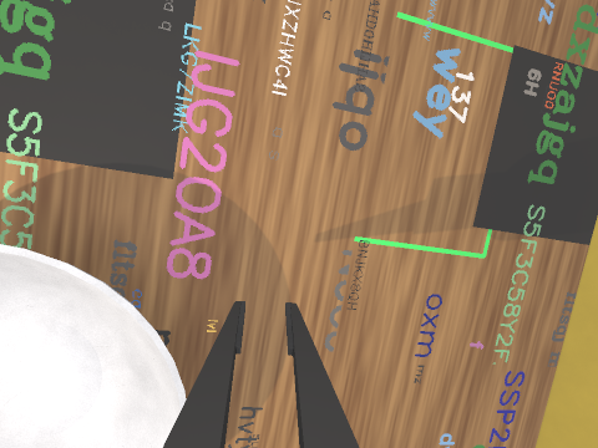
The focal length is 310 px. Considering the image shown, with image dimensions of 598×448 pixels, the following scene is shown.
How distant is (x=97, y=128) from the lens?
15.0cm

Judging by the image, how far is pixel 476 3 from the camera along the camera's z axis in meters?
0.210

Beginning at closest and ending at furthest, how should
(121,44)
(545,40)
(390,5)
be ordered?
1. (121,44)
2. (390,5)
3. (545,40)

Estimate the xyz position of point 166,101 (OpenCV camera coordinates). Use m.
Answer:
(-0.074, -0.067, 0.159)

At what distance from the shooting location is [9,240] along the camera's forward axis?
14.3 centimetres

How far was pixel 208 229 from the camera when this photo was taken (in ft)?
0.574

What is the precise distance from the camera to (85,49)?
14.4 centimetres

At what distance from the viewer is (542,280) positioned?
0.848ft

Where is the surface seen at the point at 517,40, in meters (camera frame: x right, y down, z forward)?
(0.141, -0.121, 0.223)

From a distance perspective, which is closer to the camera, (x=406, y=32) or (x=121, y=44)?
(x=121, y=44)

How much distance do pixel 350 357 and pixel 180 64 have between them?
0.694 feet

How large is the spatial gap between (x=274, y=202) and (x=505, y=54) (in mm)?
183

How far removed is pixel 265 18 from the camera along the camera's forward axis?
17.0 centimetres

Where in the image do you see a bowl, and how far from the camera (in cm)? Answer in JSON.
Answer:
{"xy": [6, 354], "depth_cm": 14.6}

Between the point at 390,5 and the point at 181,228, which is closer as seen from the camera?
the point at 181,228

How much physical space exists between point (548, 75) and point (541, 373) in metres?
0.226

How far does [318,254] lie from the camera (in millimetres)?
199

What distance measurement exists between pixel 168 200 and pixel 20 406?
139mm
